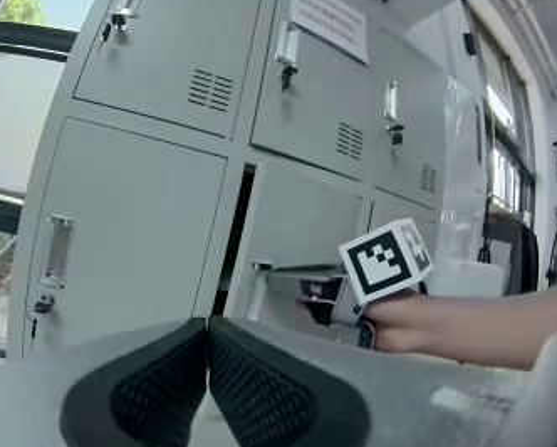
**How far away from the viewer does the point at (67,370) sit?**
Approximately 5.3 cm.

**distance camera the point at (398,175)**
Roughly 58.7 cm.

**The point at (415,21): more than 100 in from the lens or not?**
no

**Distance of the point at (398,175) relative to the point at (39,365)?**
~65.9 cm

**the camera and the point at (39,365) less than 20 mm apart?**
no

